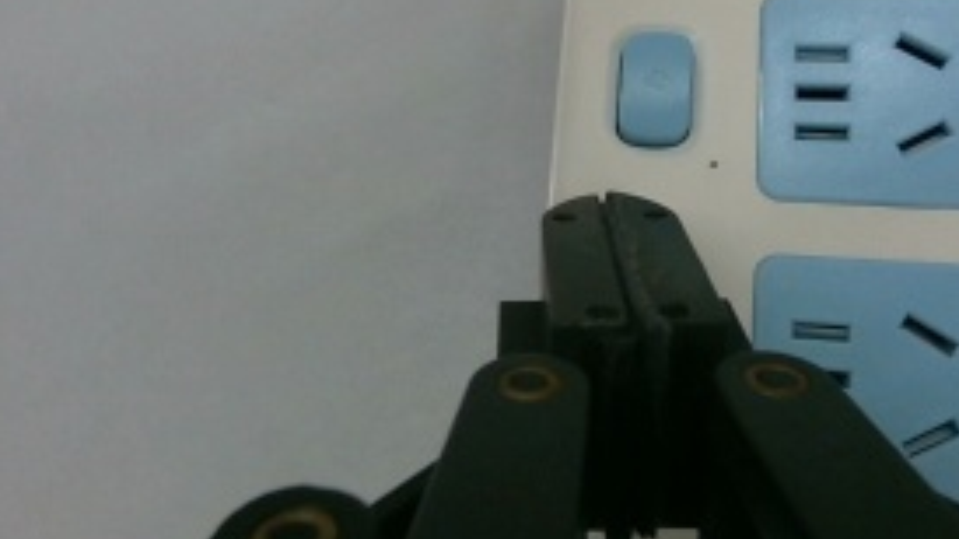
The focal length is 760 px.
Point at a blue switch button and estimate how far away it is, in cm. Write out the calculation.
Location: (659, 57)
Edges: (652, 148), (659, 33)
Apparent size = sqrt((659 - 652)^2 + (148 - 33)^2) = 115 px
Real size: about 1.9 cm
Distance from the camera = focal length * real size / apparent size = 760 * 1.9 / 115 = 12.6 cm
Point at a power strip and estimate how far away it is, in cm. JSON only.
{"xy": [796, 82], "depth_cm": 11.5}
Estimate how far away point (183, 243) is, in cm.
15.8
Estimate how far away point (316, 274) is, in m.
0.152
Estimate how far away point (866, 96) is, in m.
0.113
